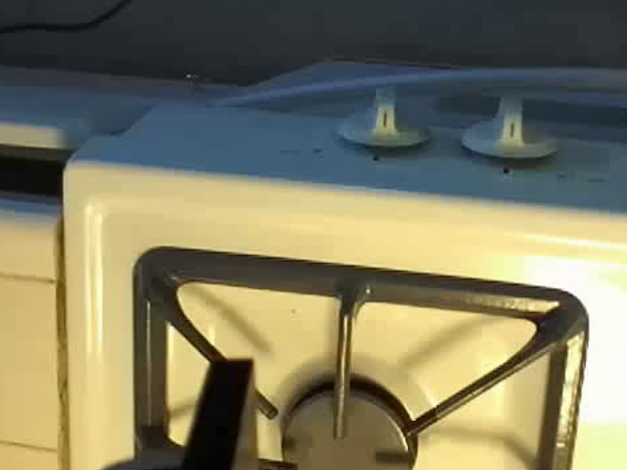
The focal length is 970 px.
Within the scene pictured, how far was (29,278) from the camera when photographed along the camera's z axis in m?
0.60

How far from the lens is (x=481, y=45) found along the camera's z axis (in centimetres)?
140.7

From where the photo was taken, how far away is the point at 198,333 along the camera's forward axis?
59.3cm

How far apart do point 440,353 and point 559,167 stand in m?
0.13

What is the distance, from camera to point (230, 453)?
12.6cm

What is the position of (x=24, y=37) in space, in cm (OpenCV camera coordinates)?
(-45.9, -31.3, 157.8)

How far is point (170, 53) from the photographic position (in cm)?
152.9

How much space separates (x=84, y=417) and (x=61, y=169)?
161mm

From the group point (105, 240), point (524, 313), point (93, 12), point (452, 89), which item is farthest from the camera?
point (93, 12)

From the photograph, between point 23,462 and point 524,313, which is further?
point 23,462

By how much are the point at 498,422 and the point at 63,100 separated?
0.38 metres

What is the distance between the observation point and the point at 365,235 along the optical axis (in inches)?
21.75

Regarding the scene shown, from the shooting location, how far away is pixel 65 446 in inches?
24.49

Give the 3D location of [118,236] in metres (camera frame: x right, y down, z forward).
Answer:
(-0.115, 0.002, 0.583)

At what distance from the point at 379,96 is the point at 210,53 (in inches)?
37.70

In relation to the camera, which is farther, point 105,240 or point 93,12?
point 93,12

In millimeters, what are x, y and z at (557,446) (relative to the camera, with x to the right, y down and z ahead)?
(141, 123, 554)

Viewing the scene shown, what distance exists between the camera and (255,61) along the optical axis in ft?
4.92

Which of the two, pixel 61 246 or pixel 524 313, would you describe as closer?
pixel 524 313

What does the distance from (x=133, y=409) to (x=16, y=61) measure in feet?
3.68

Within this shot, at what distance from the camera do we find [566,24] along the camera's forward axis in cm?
137.3

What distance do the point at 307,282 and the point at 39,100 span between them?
10.65 inches

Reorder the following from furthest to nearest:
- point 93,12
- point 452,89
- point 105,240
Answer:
point 93,12 > point 452,89 > point 105,240
